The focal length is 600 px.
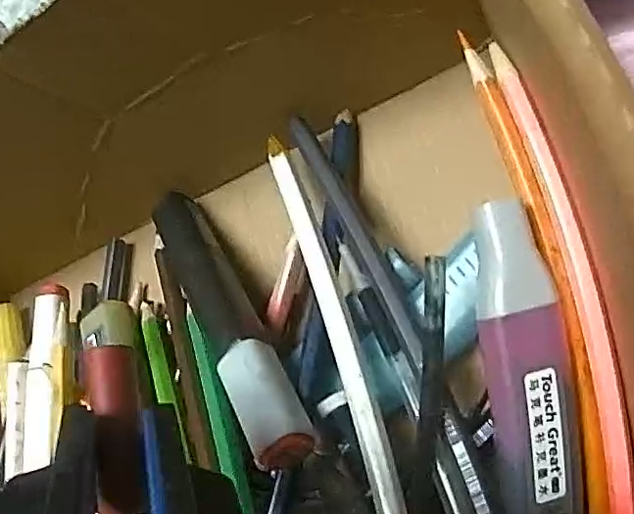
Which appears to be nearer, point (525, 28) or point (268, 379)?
point (525, 28)

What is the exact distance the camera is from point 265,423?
0.155 meters

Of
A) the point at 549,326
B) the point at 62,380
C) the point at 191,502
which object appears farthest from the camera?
the point at 62,380

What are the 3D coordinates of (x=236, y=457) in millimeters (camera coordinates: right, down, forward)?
(-21, 58, 168)

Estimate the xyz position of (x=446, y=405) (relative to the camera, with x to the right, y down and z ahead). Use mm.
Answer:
(35, 37, 150)

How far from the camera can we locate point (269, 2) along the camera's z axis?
156 mm

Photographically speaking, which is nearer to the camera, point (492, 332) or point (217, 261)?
point (492, 332)

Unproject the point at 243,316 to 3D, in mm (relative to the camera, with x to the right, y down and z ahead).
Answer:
(-22, 18, 182)

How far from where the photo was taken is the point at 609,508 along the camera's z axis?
0.132 meters

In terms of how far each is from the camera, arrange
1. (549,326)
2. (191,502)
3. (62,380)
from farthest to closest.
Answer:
1. (62,380)
2. (549,326)
3. (191,502)

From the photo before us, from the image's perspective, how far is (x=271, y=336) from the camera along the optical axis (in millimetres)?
194

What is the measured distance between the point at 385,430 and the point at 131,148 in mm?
127

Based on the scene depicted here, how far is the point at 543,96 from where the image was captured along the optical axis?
13.0cm

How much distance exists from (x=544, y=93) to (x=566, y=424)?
76mm

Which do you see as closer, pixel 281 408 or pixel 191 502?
pixel 191 502

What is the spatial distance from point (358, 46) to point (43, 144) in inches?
4.33

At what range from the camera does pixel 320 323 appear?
0.181m

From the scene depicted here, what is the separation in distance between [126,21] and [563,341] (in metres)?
0.140

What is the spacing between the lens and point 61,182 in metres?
0.210

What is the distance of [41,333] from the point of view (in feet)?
0.736

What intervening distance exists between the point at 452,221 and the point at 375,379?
54 mm

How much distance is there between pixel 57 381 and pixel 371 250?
0.430 ft

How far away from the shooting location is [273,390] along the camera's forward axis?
0.160 meters
